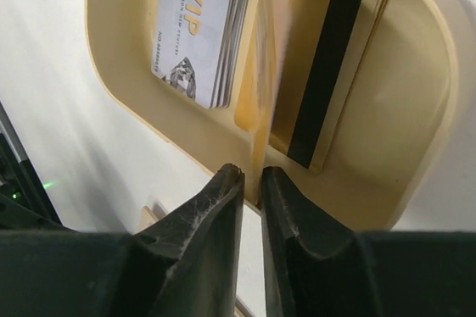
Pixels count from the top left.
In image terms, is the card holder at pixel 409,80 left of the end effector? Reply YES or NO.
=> NO.
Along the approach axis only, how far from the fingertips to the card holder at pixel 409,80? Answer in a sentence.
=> Along where the gripper points, the separation between its tips and the card holder at pixel 409,80 is 14 mm.
